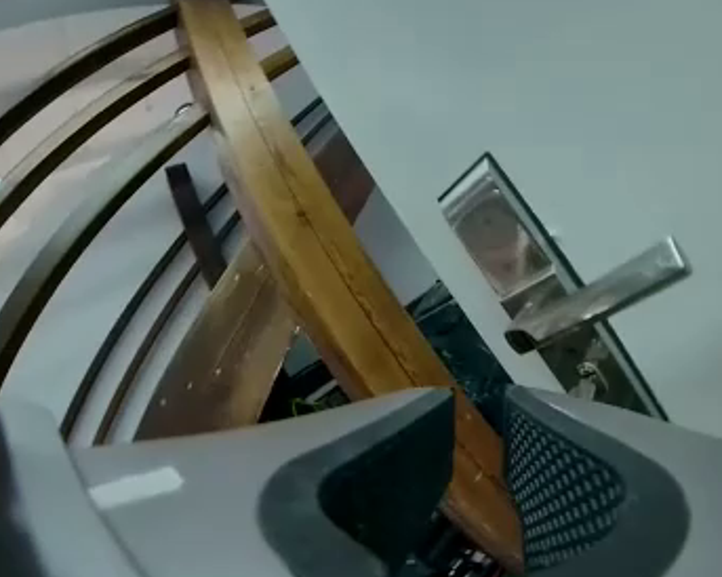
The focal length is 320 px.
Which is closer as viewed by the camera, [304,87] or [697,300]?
[697,300]

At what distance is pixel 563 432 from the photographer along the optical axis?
0.068 m

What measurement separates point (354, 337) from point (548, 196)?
45.1cm

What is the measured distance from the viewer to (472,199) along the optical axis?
23.9cm

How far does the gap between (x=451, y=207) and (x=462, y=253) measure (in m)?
0.045

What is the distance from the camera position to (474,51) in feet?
0.604

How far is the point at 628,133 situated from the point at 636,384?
19.5 centimetres

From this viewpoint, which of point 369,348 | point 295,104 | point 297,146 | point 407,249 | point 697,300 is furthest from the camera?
point 295,104

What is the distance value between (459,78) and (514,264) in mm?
156

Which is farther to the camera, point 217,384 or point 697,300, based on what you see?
point 217,384

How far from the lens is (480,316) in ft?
0.966

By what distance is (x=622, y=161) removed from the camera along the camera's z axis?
13.7cm

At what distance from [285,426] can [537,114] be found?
219 millimetres

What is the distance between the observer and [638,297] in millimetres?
114

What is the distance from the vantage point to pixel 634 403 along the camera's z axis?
192 millimetres

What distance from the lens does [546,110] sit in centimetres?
16.3

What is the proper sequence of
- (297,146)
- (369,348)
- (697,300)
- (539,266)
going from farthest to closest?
(297,146) → (369,348) → (539,266) → (697,300)

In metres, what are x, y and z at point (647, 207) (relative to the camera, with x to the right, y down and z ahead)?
(0.171, -0.047, 0.136)

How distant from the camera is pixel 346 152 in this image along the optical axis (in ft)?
2.921

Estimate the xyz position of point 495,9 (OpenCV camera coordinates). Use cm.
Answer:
(7.7, -19.4, 15.7)

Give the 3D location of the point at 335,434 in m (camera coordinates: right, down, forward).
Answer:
(-0.008, 0.036, 0.080)

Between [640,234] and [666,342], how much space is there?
0.286ft

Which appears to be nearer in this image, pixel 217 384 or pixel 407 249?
pixel 217 384
